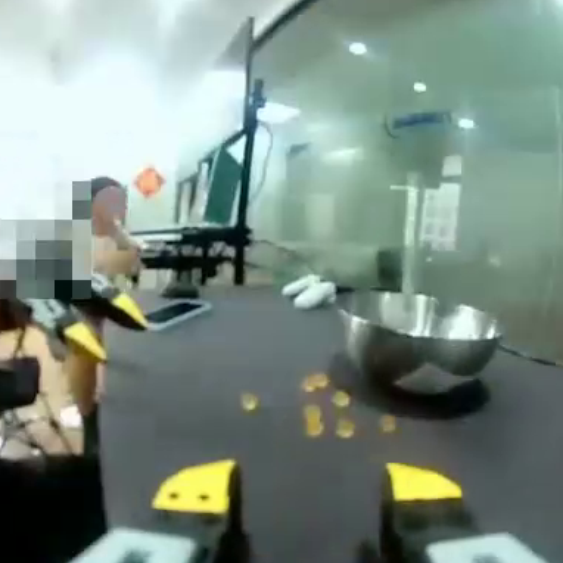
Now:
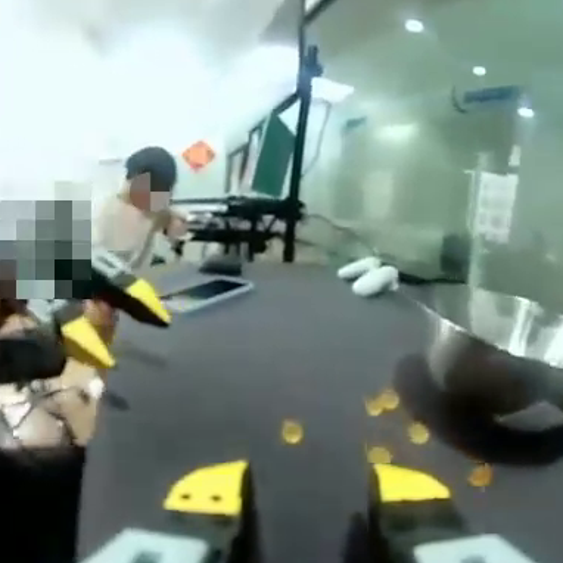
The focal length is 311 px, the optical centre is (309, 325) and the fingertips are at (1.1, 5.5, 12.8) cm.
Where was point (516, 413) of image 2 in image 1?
[410, 376]
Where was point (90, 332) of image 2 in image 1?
[87, 333]
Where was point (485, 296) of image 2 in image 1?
[391, 297]
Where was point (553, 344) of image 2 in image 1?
[453, 329]
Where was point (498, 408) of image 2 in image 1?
[397, 375]
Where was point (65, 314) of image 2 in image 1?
[65, 320]
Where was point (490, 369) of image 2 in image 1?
[388, 347]
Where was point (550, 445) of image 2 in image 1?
[455, 404]
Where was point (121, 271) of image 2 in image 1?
[107, 287]
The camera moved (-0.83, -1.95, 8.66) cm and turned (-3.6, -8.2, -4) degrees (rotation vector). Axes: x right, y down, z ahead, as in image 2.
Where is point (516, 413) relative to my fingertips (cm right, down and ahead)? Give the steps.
In image 1: (410, 376)
Lens distortion: too large to triangulate
Depth: about 16.7 cm
Right of the camera: about 13.7 cm
Down from the camera: about 5.8 cm
Offset = (right, down, depth) - fingertips = (13.7, 5.8, 16.7) - (1.1, 5.5, 12.8) = (12.6, 0.3, 3.9) cm
Would the fingertips close on that exact spot? no
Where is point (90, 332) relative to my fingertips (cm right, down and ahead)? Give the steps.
In image 1: (87, 333)
Lens distortion: too large to triangulate
Depth: about 17.8 cm
Right of the camera: about -15.3 cm
Down from the camera: about 0.5 cm
Offset = (right, down, depth) - fingertips = (-15.3, 0.5, 17.8) - (1.1, 5.5, 12.8) = (-16.4, -5.0, 5.0) cm
Would the fingertips close on that exact spot? no
